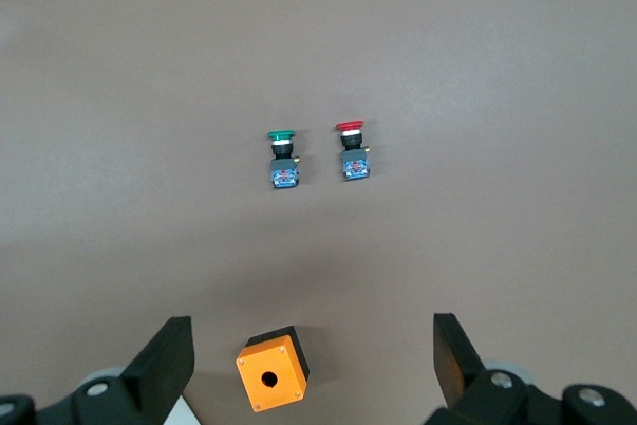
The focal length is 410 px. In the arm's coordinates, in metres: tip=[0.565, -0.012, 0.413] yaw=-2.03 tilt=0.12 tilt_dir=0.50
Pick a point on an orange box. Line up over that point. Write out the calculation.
Orange box: at (273, 369)
Going straight down, the gripper lands at: (359, 200)
Error right in the image: about -0.115 m
Error up in the image: about -0.219 m
Image right, in the arm's axes = (cos(yaw), sin(yaw)) = (cos(-2.03), sin(-2.03)) = (-0.443, -0.896)
Image up, in the arm's axes = (-sin(yaw), cos(yaw)) = (0.896, -0.443)
Move = error right * image right + error up * image up = -0.115 * (-0.443, -0.896) + (-0.219) * (0.896, -0.443) = (-0.145, 0.200) m
Goal = tip + move = (0.565, -0.012) + (-0.145, 0.200) = (0.420, 0.188) m
Distance to move = sqrt((-0.145)^2 + 0.200^2) = 0.247 m
Already lined up (within 0.02 m)? 0.247 >= 0.02, so no
